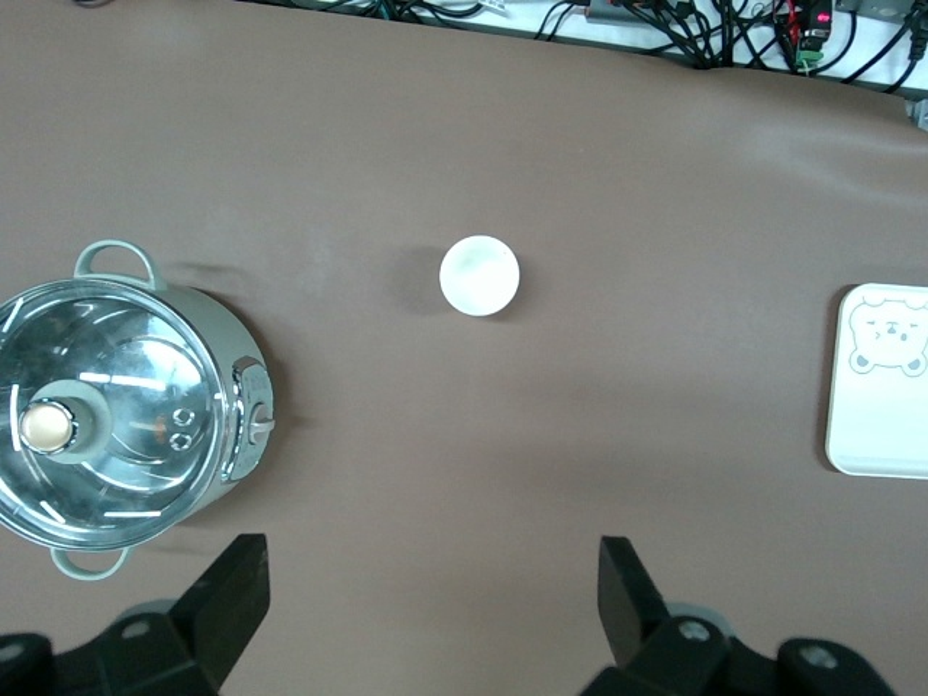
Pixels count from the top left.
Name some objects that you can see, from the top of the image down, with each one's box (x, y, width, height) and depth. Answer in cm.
- white round object: [439, 235, 80, 81]; 55.4 cm
- electric cooking pot: [0, 241, 274, 339]; 56.9 cm
- white rectangular tray: [826, 284, 102, 194]; 64.7 cm
- white round object: [20, 402, 54, 52]; 43.3 cm

